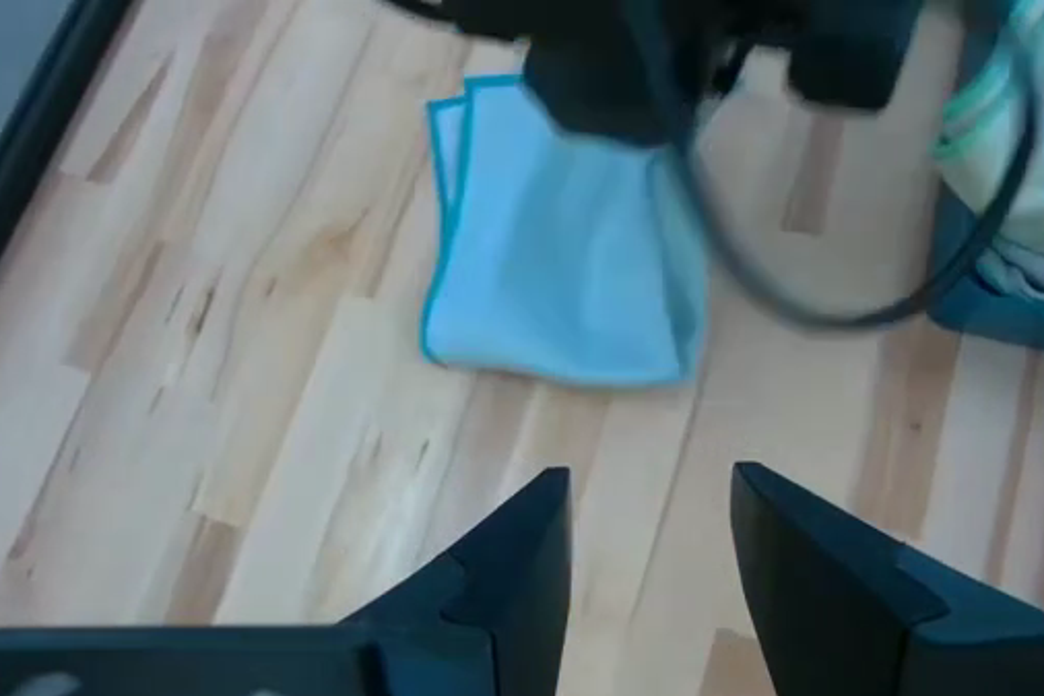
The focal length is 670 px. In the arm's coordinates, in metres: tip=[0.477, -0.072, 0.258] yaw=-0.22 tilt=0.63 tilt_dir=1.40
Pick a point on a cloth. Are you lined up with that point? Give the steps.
Cloth: pixel (568, 292)
Spot straight below the gripper: (628, 546)
Error right in the image ≈ -0.032 m
Error up in the image ≈ 0.144 m
Image right, in the arm's axes = (cos(yaw), sin(yaw)) = (cos(-0.22), sin(-0.22)) = (0.976, -0.218)
Image up, in the arm's axes = (-sin(yaw), cos(yaw)) = (0.218, 0.976)
Move = error right × image right + error up × image up = -0.032 × (0.976, -0.218) + 0.144 × (0.218, 0.976) = (0.000, 0.148) m
New position = tip + move = (0.477, -0.072) + (0.000, 0.148) = (0.477, 0.076) m
Distance to move = √(0.000² + 0.148²) = 0.148 m
Lined up (within 0.02 m)? 0.148 ≥ 0.02, so no
